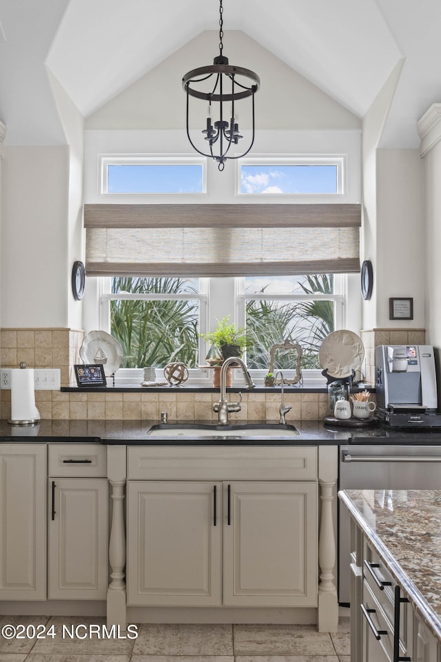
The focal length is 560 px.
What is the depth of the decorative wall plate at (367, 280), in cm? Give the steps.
Opposite edges: (366, 259), (366, 300)
Physical size ≈ 26.1 cm
Apparent size = 300 - 259 = 41 px
Depth = focal length · physical size / apparent size = 560 · 26.1 / 41 = 356.5 cm
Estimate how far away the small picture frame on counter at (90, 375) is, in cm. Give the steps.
Opposite edges: (75, 376), (105, 376)
Physical size ≈ 18.6 cm
Apparent size = 105 - 75 = 30 px
Depth = focal length · physical size / apparent size = 560 · 18.6 / 30 = 347.2 cm
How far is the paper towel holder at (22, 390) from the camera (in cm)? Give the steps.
Opposite edges: (24, 362), (22, 425)
Physical size ≈ 35.8 cm
Apparent size = √((24 - 22)² + (425 - 362)²) = 63 px
Depth = focal length · physical size / apparent size = 560 · 35.8 / 63 = 318.2 cm
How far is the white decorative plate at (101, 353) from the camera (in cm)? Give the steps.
Opposite edges: (82, 340), (121, 363)
Physical size ≈ 29.1 cm
Apparent size = √((121 - 82)² + (363 - 340)²) = 45 px
Depth = focal length · physical size / apparent size = 560 · 29.1 / 45 = 362.1 cm
